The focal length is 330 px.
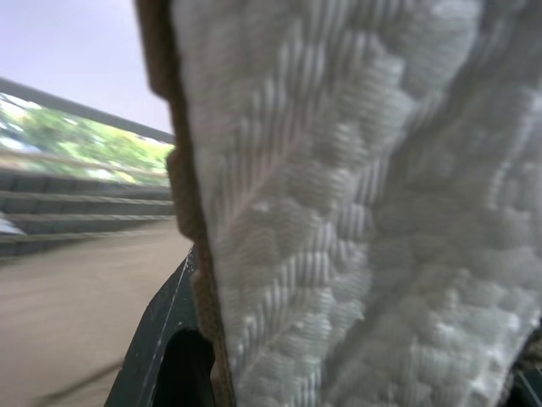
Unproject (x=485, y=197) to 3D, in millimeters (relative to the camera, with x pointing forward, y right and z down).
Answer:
(45, 29, -1)

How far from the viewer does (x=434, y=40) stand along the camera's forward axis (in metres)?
0.04

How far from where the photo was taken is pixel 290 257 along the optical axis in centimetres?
5.0

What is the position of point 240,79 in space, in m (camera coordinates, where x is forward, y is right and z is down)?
(0.041, -0.004, -0.015)

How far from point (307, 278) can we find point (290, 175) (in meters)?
0.02

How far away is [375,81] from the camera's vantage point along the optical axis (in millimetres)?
40

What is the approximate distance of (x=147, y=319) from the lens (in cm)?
6.5

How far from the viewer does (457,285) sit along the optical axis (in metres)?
0.05

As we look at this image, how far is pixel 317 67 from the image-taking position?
0.132ft

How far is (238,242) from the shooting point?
5.0cm

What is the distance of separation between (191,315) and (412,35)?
57 millimetres

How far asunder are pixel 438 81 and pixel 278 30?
0.81 inches

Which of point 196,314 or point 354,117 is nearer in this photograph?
point 354,117

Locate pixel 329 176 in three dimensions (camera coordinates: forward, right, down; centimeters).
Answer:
(4.6, 0.8, -0.3)

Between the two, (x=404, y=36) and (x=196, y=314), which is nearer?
(x=404, y=36)

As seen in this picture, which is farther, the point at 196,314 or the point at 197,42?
the point at 196,314

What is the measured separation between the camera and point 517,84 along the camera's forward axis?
40 millimetres

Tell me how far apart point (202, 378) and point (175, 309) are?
0.01 meters

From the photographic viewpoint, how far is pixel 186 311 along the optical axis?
6.4 cm
